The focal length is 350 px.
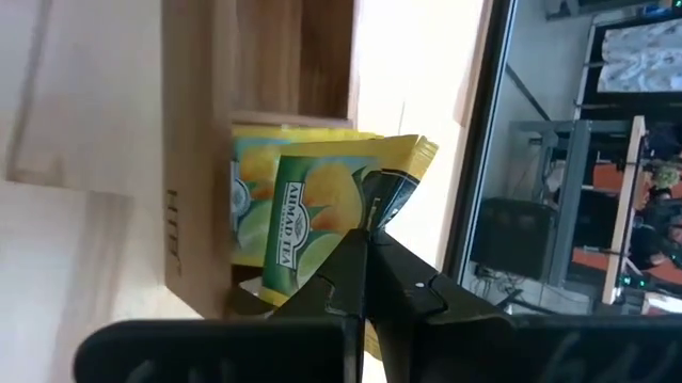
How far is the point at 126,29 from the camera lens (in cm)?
14.1

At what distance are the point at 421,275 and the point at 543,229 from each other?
247.4 centimetres

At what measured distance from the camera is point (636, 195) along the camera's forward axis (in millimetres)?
2079

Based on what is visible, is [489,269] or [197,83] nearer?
[197,83]

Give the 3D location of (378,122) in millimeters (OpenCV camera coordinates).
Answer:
(29, -54, 272)

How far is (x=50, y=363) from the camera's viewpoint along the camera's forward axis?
139 millimetres

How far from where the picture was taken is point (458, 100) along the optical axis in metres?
0.360

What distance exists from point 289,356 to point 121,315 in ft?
0.515

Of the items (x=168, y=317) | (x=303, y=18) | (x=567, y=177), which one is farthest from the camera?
(x=567, y=177)

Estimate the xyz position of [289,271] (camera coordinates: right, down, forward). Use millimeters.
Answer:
(-18, 28, 122)

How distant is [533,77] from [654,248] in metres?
1.467

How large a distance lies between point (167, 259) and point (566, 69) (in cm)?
398.5

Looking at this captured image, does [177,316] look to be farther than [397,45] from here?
No

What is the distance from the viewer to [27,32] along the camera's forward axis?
0.395ft

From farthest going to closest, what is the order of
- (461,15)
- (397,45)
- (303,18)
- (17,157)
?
(461,15), (397,45), (303,18), (17,157)

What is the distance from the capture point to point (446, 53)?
331mm

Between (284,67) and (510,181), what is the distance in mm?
2846

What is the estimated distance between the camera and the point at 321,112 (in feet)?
0.626

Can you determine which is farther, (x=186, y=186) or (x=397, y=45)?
(x=397, y=45)

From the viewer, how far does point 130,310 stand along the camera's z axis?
0.159 m

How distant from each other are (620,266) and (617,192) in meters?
0.456

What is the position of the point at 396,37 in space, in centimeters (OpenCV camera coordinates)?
(4.4, -12.1, 27.3)

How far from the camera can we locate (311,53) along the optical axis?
0.194 metres
